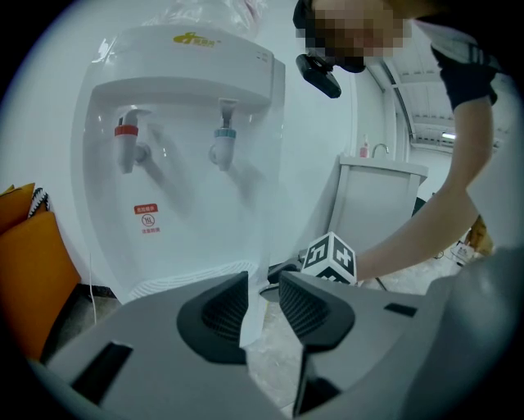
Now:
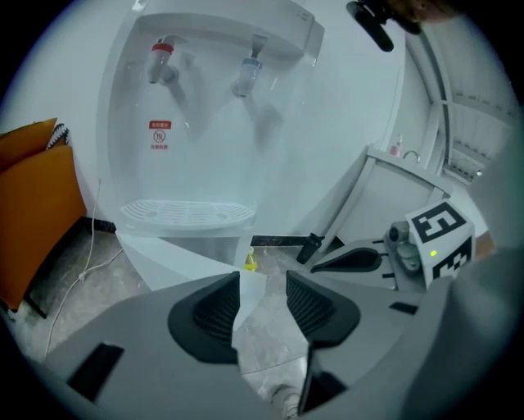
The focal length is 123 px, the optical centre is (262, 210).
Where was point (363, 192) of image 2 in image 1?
[345, 200]
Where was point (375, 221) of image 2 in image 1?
[365, 223]
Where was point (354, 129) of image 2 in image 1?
[322, 146]
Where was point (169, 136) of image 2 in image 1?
[157, 218]
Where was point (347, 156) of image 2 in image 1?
[322, 172]
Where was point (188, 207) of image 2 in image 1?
[193, 278]
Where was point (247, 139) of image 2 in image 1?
[235, 202]
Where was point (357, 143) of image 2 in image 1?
[328, 157]
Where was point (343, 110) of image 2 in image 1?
[309, 132]
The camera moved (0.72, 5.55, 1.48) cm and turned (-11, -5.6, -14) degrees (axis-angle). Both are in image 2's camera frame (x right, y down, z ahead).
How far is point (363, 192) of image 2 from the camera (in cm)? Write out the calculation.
Match in image 1: (345, 200)
Lens distortion: too large to triangulate
Depth ≈ 63.4 cm
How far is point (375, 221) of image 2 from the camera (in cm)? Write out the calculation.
Match in image 1: (365, 223)
Lens distortion: too large to triangulate
Depth ≈ 55.4 cm
